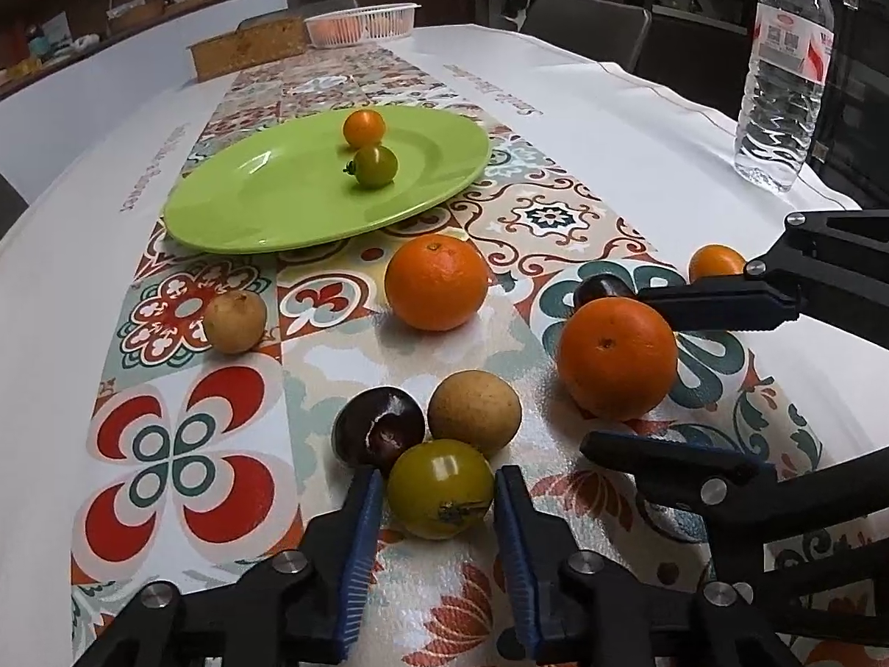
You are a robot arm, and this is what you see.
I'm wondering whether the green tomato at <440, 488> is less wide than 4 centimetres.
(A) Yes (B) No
A
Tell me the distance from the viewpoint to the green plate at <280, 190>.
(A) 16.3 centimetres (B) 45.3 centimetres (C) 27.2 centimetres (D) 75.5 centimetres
C
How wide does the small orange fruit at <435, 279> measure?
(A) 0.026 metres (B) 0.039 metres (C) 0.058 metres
B
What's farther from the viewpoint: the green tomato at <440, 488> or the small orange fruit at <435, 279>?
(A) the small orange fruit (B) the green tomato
A
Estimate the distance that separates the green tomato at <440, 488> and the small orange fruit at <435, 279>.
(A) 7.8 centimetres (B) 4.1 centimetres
A
